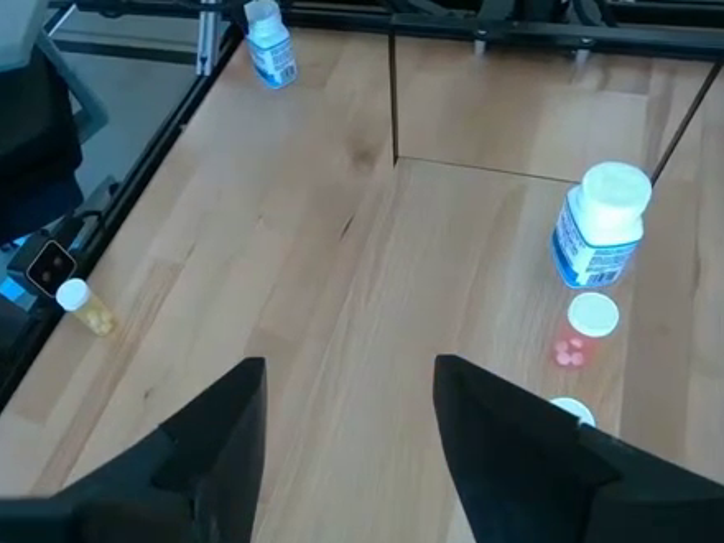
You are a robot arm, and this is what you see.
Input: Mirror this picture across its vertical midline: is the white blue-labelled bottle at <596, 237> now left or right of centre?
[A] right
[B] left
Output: B
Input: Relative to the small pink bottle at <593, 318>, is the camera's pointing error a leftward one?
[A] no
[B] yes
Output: B
